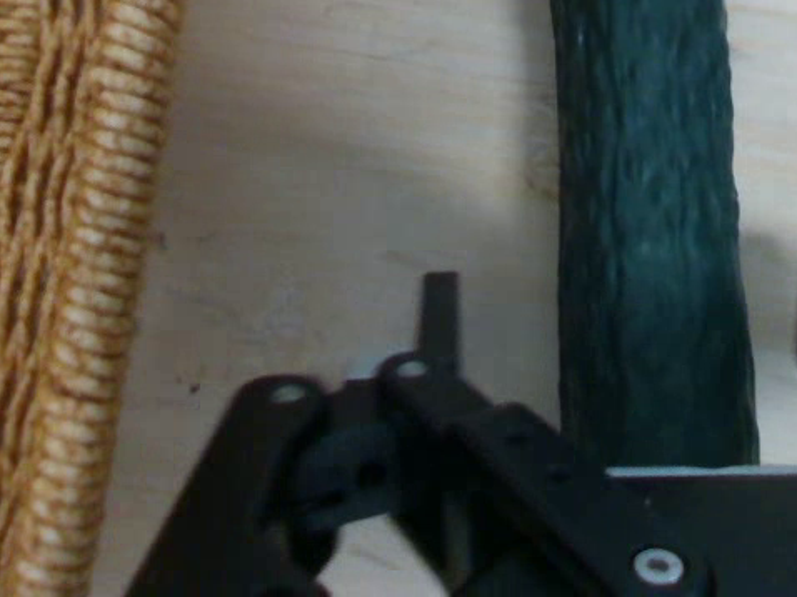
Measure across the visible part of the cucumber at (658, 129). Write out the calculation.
Real span ≈ 3.3 cm
Edge pixels: (560, 136), (731, 124)
Span in pixels = sqrt((731 - 560)^2 + (136 - 124)^2) = 171 px
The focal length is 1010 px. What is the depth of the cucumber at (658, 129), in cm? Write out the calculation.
Depth = focal length * real span / span in pixels = 1010 * 3.3 / 171 = 19.5 cm
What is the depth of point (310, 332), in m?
0.21
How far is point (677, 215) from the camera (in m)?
0.18
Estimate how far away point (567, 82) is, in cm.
19.8
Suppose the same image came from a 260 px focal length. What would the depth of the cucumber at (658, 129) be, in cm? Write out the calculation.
Depth = focal length * real span / span in pixels = 260 * 3.3 / 171 = 5.0 cm
